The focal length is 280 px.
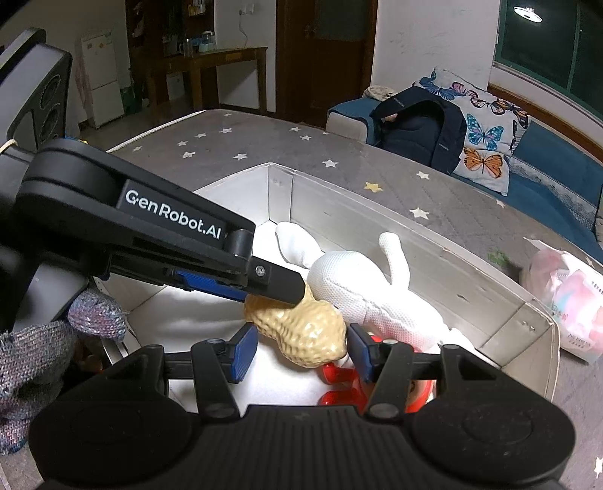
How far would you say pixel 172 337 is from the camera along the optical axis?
7.71 inches

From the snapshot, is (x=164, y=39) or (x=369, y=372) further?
(x=164, y=39)

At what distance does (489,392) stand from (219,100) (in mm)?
3164

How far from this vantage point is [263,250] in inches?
10.43

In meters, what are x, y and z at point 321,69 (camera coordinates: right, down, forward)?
(0.170, -1.581, 1.922)

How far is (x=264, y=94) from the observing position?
7.255 feet

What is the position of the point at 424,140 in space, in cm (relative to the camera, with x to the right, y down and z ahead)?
(51.6, -50.3, 101.2)

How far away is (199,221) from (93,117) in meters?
4.457

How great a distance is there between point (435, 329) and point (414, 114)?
112.7cm

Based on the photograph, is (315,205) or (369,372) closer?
(369,372)

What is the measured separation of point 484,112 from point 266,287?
1.506m

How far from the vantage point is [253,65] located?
204.9cm

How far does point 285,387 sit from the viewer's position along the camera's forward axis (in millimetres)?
173

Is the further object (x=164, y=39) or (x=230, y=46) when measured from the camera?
(x=164, y=39)

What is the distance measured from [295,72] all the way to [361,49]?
25.23 inches

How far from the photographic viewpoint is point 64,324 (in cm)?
8.4

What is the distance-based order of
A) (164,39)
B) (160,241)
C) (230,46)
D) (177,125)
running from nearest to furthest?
(160,241) → (177,125) → (230,46) → (164,39)

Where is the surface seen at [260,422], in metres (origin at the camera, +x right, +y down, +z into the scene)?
(-0.009, 0.034, 0.052)

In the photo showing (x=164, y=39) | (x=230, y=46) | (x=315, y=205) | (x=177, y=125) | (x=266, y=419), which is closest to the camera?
(x=266, y=419)

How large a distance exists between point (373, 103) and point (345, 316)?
1288mm

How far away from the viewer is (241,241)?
0.098m

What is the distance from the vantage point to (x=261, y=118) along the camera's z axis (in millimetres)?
568

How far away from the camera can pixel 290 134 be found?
1.606 ft
